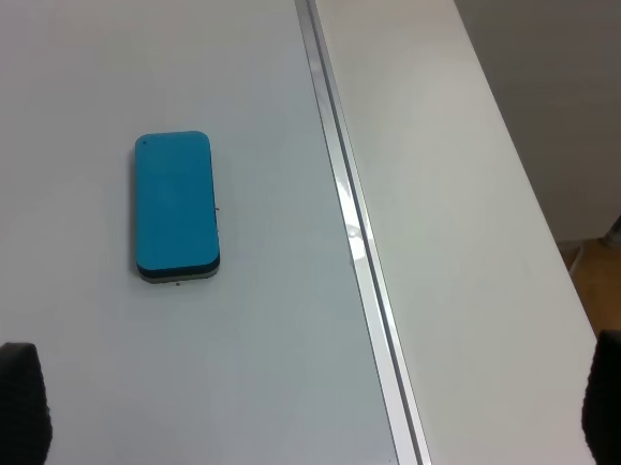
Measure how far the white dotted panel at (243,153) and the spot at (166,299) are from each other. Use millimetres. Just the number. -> No white dotted panel in view.
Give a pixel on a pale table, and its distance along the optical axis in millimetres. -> (464,212), 470 mm
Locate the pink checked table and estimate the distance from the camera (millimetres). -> Not found.
